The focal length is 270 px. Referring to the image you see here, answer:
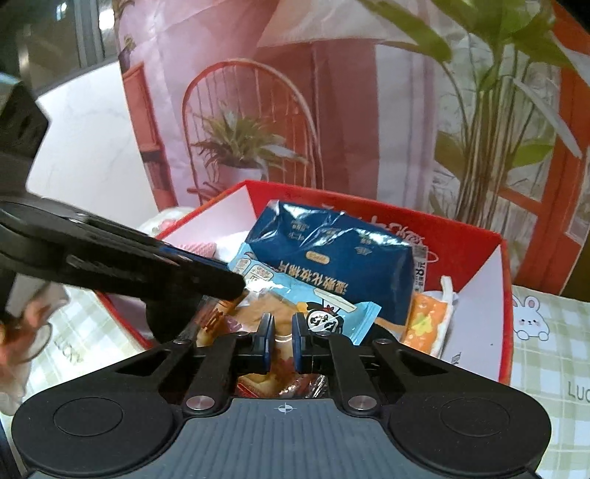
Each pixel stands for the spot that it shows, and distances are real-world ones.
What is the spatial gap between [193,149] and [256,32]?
0.379 meters

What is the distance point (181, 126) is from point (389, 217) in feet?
2.084

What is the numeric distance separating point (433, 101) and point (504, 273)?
274 mm

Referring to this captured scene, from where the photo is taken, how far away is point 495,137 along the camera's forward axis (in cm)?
27.0

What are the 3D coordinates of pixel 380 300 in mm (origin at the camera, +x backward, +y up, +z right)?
(-190, -30, 70)

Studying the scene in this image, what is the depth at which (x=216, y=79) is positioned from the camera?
0.500m

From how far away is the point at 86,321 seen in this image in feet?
1.129

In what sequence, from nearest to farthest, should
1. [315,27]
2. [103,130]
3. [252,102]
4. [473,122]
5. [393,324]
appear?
1. [393,324]
2. [473,122]
3. [315,27]
4. [252,102]
5. [103,130]

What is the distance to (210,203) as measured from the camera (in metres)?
0.304

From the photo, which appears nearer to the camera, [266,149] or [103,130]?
[266,149]

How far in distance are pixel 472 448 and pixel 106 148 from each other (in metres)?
1.220

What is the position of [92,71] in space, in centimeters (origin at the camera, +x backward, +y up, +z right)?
(-70.8, 74.4, -75.4)

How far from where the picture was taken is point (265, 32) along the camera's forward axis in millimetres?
373

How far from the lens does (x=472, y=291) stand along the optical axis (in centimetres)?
21.1

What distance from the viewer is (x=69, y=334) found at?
1.064 ft

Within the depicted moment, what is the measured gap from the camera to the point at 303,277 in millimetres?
207

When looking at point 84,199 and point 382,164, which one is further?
point 84,199

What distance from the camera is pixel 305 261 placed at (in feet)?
0.700

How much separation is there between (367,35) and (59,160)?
1118 millimetres

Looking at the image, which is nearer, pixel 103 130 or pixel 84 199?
pixel 103 130

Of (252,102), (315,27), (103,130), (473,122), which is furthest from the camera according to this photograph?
(103,130)

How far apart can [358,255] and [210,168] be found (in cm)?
59.1

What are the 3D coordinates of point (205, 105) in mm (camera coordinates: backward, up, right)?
(-564, 360, -182)
